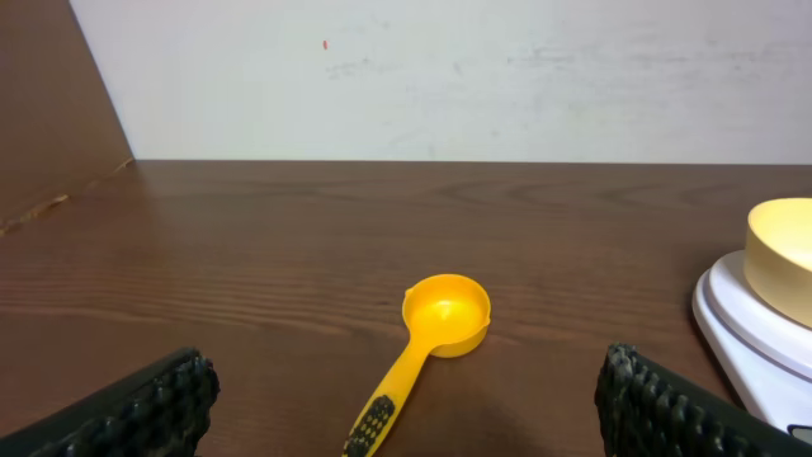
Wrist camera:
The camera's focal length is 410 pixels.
Question: Looking down from my wrist, is the scale seen at (759, 342) off to my left?
Answer: No

Question: Checking alignment with the yellow measuring spoon seen at (447, 304): does the arm go left or right?
Answer: Right

Question: How far ahead, along the approach direction, is the scale seen at (759, 342) from the gripper fingers? (Unit: cm)
Answer: Approximately 13.0 cm

